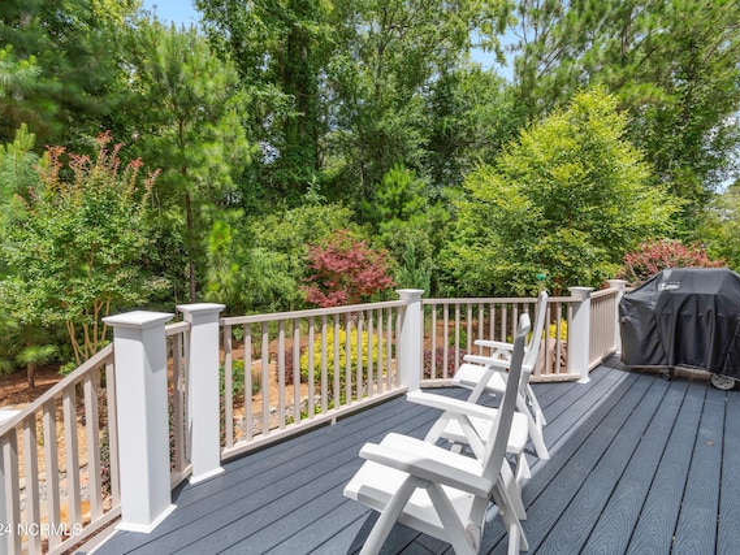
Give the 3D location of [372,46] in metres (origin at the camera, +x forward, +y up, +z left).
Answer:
(11.34, 6.57, -0.09)

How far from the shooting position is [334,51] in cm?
1112

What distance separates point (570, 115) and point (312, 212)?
18.5 feet

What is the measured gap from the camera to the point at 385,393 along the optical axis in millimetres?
3548

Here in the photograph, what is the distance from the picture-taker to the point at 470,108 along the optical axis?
11.6 m

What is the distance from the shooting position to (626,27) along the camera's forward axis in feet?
30.5

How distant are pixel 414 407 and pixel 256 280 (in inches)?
197

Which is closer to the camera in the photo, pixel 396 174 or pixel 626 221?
pixel 626 221

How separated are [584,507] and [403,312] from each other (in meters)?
1.97

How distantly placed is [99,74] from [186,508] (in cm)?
707

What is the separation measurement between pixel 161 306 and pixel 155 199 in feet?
6.77

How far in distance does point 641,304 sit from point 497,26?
960 centimetres

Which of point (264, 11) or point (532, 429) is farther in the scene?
point (264, 11)

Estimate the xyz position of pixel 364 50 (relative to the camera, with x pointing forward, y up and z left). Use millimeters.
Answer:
(11390, 6485, 135)

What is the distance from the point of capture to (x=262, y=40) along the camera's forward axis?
33.1ft

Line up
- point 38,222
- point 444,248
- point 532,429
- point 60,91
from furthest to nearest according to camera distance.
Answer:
point 444,248 > point 60,91 > point 38,222 > point 532,429

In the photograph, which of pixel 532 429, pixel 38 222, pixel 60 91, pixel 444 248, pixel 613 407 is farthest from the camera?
pixel 444 248

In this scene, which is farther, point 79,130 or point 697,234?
point 697,234

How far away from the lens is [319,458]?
2.58m

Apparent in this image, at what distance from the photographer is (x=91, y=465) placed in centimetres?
188

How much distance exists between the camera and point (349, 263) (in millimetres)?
7389

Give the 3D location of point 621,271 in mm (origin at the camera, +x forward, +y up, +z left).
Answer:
(6446, 109, -4127)

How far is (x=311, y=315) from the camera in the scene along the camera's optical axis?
282 centimetres
